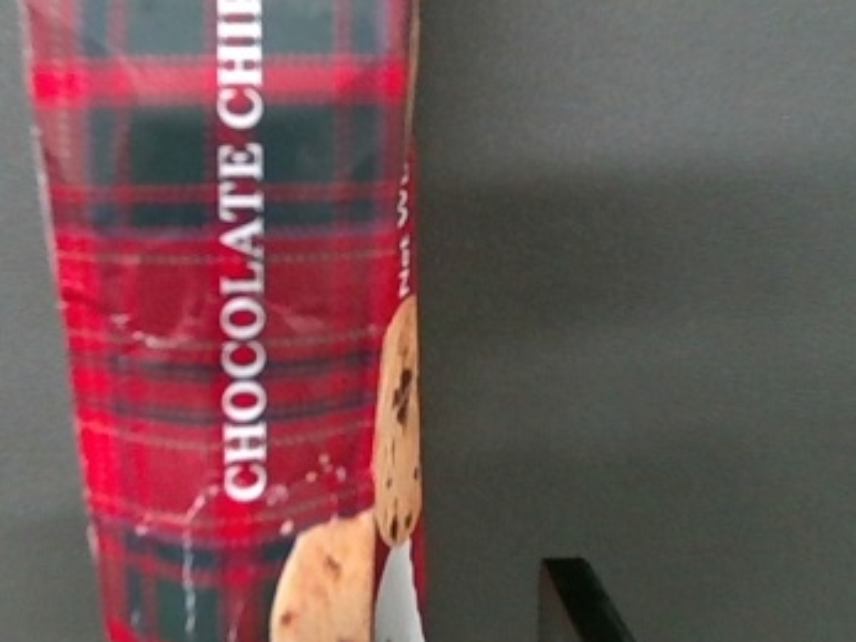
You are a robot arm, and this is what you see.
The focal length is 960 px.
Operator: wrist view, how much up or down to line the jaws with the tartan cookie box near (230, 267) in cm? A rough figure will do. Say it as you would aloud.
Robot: Six centimetres up
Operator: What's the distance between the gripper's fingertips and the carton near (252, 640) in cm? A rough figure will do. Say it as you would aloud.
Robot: Six centimetres
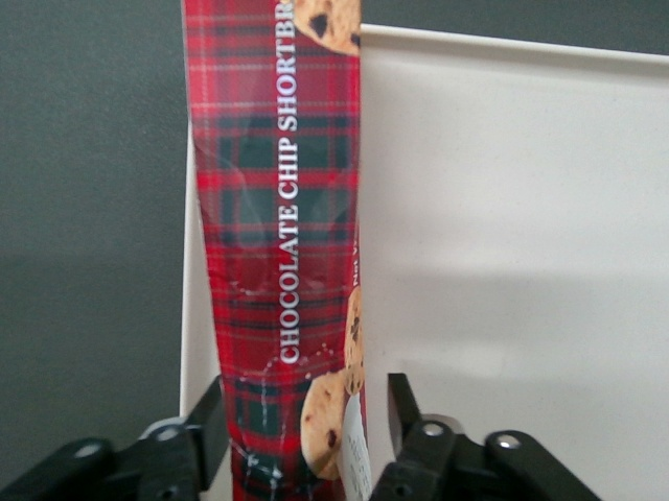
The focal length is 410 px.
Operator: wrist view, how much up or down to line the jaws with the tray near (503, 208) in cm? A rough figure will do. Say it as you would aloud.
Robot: Seven centimetres up
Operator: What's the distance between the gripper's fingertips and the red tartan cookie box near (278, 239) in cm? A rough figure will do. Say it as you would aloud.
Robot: Nine centimetres
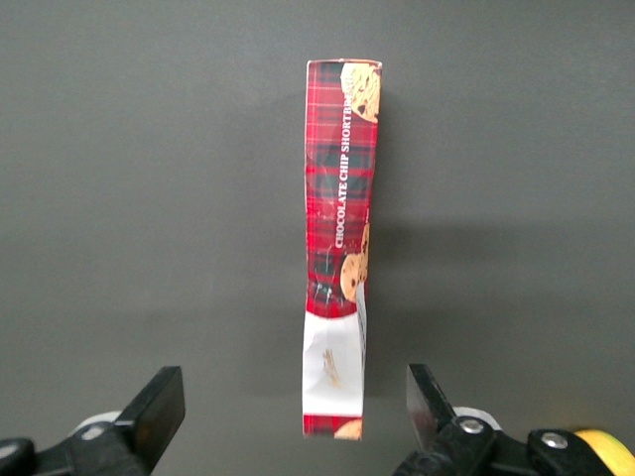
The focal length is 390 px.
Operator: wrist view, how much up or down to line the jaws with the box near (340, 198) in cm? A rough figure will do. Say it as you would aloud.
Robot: Seven centimetres up
